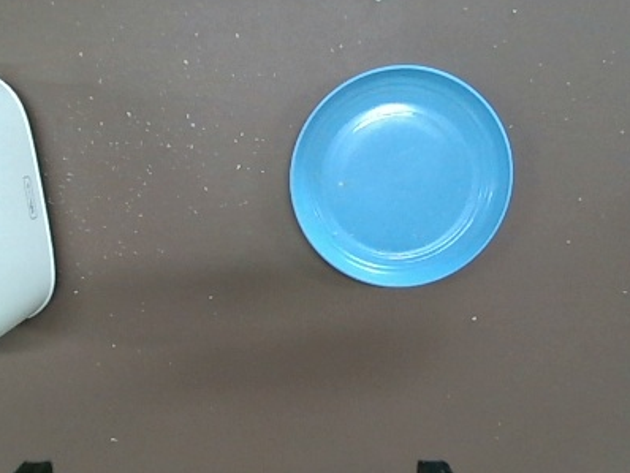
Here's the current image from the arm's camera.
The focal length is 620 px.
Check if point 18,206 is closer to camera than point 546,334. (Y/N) Y
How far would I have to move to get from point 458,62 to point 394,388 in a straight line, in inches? 12.4
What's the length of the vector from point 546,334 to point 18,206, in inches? 19.7
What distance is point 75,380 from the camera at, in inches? 23.5
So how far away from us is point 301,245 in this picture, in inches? 23.0
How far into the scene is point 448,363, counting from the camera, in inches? 24.1
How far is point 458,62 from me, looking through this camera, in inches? 22.1
